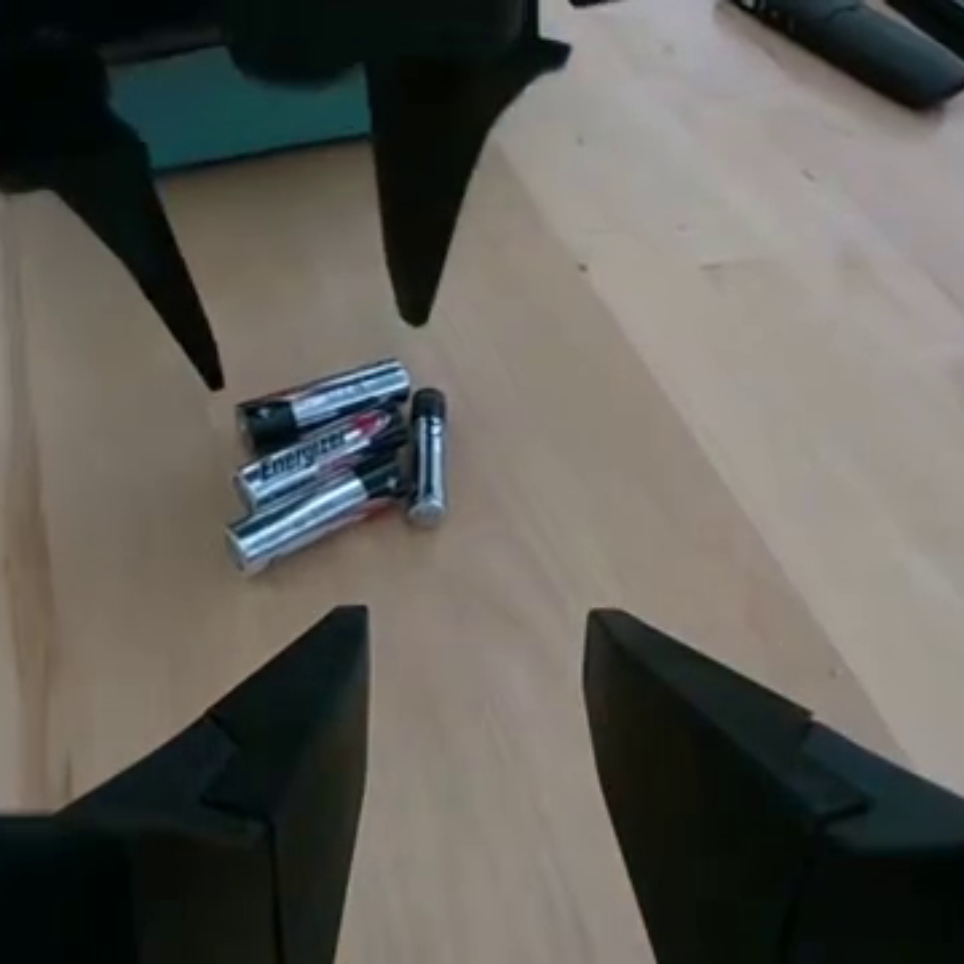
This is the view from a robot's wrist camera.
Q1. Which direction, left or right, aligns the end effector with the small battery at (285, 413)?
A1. I'm going with left.

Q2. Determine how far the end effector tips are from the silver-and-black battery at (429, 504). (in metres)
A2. Around 0.122 metres to the silver-and-black battery at (429, 504).

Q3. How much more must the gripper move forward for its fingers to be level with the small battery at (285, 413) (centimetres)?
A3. Roughly 13.5 centimetres.

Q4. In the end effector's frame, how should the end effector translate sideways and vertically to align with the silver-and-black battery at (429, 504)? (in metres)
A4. Move 0.004 metres to the left and 0.029 metres down.

